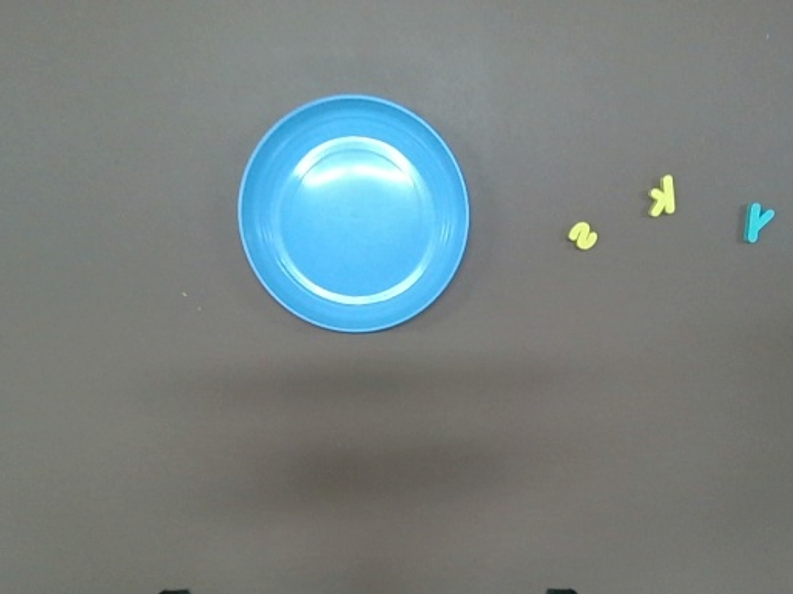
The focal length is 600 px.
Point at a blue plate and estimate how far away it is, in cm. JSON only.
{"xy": [354, 201], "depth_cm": 52.4}
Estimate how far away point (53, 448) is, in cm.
57.4
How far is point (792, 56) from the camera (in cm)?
51.5
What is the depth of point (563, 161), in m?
0.530
